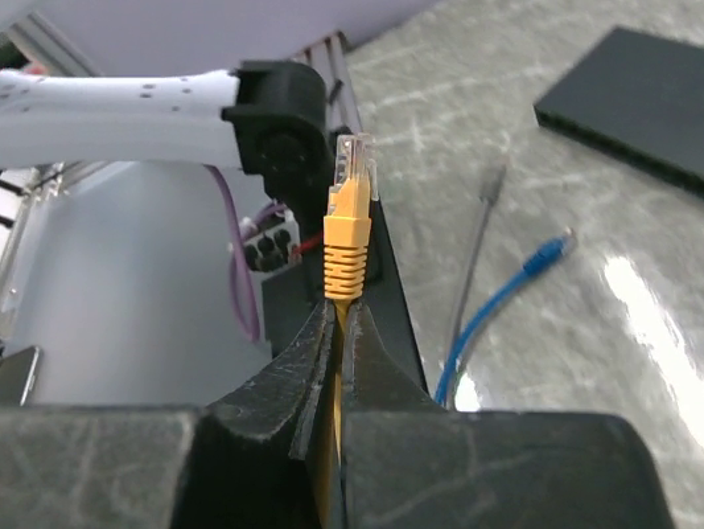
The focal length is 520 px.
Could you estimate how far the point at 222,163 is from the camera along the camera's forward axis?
1.309 ft

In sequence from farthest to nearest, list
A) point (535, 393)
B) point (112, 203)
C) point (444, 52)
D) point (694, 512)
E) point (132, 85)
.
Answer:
point (112, 203)
point (444, 52)
point (132, 85)
point (535, 393)
point (694, 512)

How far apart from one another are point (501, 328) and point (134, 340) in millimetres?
371

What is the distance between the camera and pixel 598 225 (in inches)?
14.31

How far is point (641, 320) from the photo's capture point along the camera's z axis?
1.045ft

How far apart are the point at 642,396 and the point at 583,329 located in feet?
0.172

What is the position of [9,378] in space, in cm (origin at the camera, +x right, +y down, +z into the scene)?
(-38.8, 12.9, 59.4)

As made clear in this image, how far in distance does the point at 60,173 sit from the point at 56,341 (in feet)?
1.191

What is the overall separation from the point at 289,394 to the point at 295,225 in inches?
16.49

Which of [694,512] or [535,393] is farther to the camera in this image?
[535,393]

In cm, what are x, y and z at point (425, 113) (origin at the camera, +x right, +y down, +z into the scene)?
(7.3, -15.0, 51.0)

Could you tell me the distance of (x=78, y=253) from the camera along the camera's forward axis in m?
0.681

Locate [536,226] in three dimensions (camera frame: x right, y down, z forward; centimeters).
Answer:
(13.9, -2.8, 38.6)

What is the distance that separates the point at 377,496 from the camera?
0.101 ft

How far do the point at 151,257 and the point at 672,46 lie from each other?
0.543m

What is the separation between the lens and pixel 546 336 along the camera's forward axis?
0.341 meters

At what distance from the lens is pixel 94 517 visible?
3.0 cm

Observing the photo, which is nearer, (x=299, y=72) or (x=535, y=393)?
(x=535, y=393)

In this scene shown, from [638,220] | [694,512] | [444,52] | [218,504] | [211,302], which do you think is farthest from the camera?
[444,52]

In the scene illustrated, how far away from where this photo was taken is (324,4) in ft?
2.085

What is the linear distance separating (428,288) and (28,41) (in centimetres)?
55.6

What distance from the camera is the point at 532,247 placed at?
14.93 inches

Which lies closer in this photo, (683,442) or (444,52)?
(683,442)
